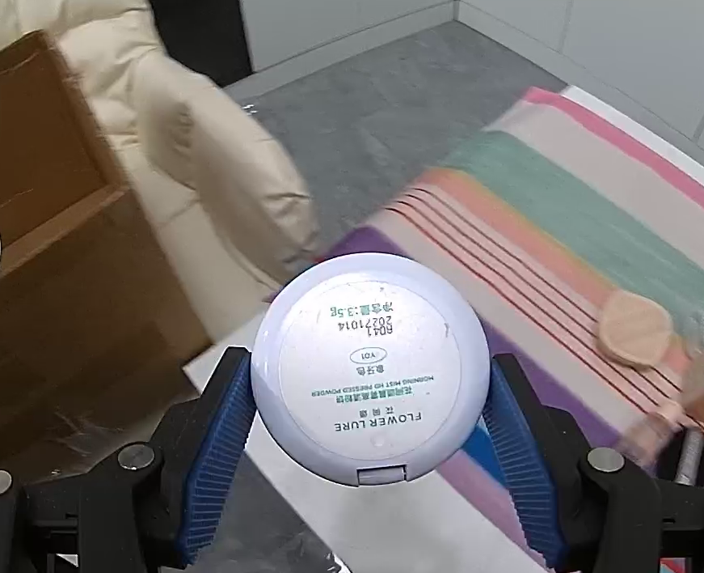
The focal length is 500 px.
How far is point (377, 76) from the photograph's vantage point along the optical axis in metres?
1.33

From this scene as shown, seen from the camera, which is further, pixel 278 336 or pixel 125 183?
pixel 125 183

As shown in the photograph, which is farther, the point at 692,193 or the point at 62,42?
the point at 62,42

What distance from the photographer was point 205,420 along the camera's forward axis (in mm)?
89

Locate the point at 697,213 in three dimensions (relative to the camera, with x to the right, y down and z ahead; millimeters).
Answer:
(364, -67, 429)

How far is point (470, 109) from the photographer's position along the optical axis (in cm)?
123.0

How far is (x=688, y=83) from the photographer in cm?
94.4

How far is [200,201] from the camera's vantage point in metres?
0.52

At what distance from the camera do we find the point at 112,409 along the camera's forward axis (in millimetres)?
353

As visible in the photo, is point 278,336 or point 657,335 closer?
point 278,336

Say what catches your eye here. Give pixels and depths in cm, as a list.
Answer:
- cream armchair [56, 6]: 47.4 cm
- striped cloth [606, 225]: 42.7 cm
- beige puff [634, 326]: 35.0 cm
- box [40, 290]: 23.2 cm
- round white powder compact [368, 362]: 11.2 cm

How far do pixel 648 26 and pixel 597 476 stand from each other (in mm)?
1294

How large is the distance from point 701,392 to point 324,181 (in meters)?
0.94

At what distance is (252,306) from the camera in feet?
1.50

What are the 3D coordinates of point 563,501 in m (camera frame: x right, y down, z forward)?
(0.033, 0.035, 0.069)

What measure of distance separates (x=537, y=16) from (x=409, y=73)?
1.401 ft

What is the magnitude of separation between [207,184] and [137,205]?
0.23 meters

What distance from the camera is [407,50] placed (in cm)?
139.9
